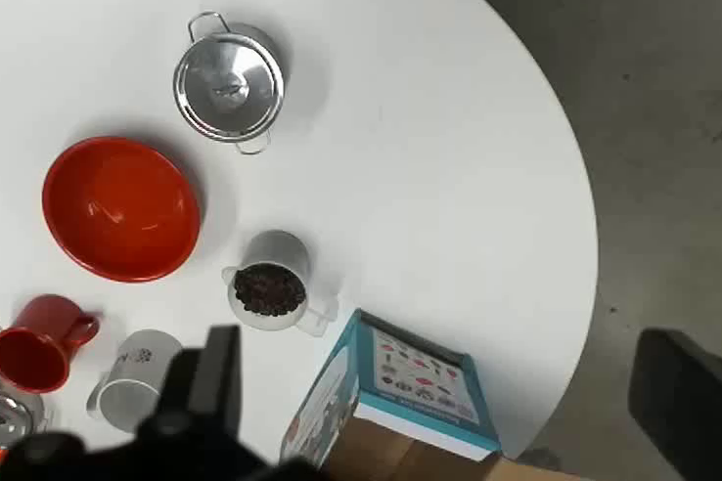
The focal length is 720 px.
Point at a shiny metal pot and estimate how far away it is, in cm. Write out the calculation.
Location: (226, 77)
Endpoints: (177, 66), (281, 100)
Span in pixels = √((281 − 177)² + (100 − 66)²) = 109 px
Real span ≈ 9.9 cm
Distance from the camera = focal length × real span ÷ span in pixels = 720 × 9.9 ÷ 109 = 65.4 cm
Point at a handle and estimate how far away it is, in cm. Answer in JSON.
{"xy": [261, 149], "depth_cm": 74.0}
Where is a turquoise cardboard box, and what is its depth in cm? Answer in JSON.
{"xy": [396, 380], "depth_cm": 72.9}
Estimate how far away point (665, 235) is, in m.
1.55
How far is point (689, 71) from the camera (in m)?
1.38
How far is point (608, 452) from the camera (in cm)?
187.5
